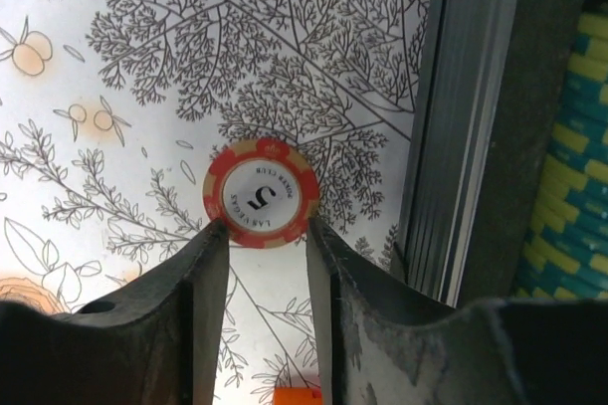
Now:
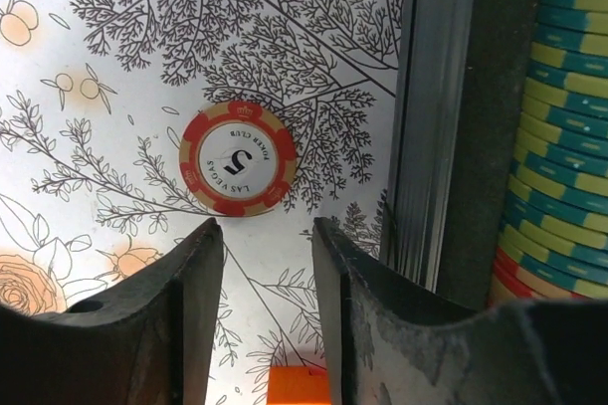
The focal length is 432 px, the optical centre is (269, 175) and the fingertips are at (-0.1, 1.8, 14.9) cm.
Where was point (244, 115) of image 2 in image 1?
[270, 153]
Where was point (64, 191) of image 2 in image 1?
[75, 219]
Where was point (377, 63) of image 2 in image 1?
[391, 106]
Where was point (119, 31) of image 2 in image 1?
[135, 65]
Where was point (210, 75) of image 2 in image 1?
[226, 111]
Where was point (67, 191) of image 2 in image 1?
[78, 219]
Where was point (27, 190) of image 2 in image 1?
[37, 217]
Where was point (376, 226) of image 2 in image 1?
[383, 260]
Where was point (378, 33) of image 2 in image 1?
[394, 77]
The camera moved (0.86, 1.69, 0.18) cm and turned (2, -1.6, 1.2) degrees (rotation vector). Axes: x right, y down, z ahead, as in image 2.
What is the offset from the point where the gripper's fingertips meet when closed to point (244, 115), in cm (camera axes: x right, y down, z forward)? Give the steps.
Match in image 1: (270, 153)
Lens distortion: small
Corrected for the turn = (270, 153) rotated by (-2, 1.6, -1.2) degrees = (282, 168)
Shift in y = 168 - 115 = 53 px
Pixels from centre = 168 - 175 = -7 px
Depth = (focal length * move down - pixels from centre * move ahead) / shift = (432 * 1.69 - (-7) * 0.18) / 53 = (730.08 - (-1.26)) / 53 = 731.34 / 53 = 13.8 cm
Right of the camera = (x - centre x) * depth / focal length = (244 - 269) * 13.8 / 432 = -0.8 cm
Down from the camera = (y - centre y) * depth / focal length = (115 - 175) * 13.8 / 432 = -1.9 cm
From the fingertips = (right, down, depth) - fingertips = (-0.8, -1.9, 13.8) - (-0.1, 1.8, 14.9) = (-0.7, -3.7, -1.1) cm
Between the fingers? no
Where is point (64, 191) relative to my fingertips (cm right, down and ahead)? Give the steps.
Match in image 1: (75, 219)
Lens distortion: small
Corrected for the turn = (75, 219) rotated by (-2, 1.6, -1.2) degrees = (90, 238)
Shift in y = 238 - 191 = 47 px
Pixels from centre = 238 - 175 = 63 px
Depth = (focal length * move down - pixels from centre * move ahead) / shift = (432 * 1.69 - 63 * 0.18) / 47 = (730.08 - 11.34) / 47 = 718.74 / 47 = 15.3 cm
Right of the camera = (x - centre x) * depth / focal length = (64 - 269) * 15.3 / 432 = -7.3 cm
Down from the camera = (y - centre y) * depth / focal length = (191 - 175) * 15.3 / 432 = 0.6 cm
From the fingertips = (right, down, depth) - fingertips = (-7.3, 0.6, 15.3) - (-0.1, 1.8, 14.9) = (-7.2, -1.2, 0.4) cm
Between the fingers? no
